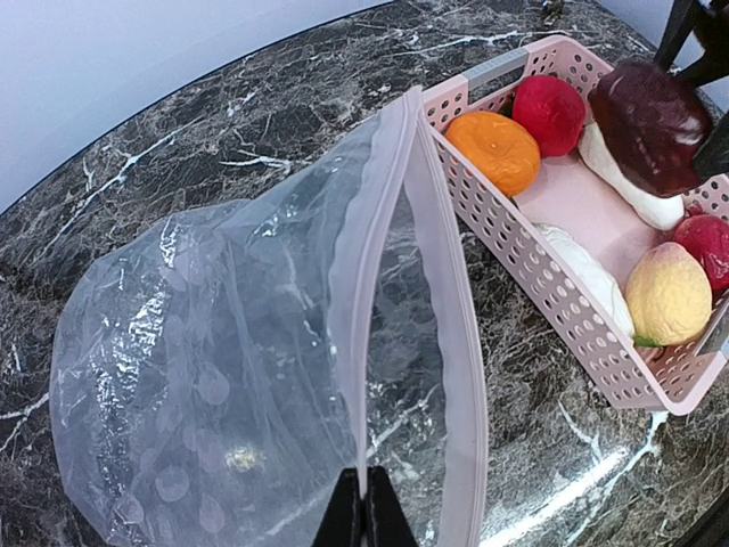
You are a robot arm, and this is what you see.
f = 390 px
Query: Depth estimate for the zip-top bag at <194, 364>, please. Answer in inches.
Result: approximately 11.8 in
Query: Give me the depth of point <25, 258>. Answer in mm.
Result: approximately 378 mm
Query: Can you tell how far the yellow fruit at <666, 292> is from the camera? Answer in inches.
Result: approximately 8.4 in
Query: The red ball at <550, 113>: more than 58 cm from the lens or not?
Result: no
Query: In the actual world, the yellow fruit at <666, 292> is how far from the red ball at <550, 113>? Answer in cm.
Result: approximately 17.2 cm
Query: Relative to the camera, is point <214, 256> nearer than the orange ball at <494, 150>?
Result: no
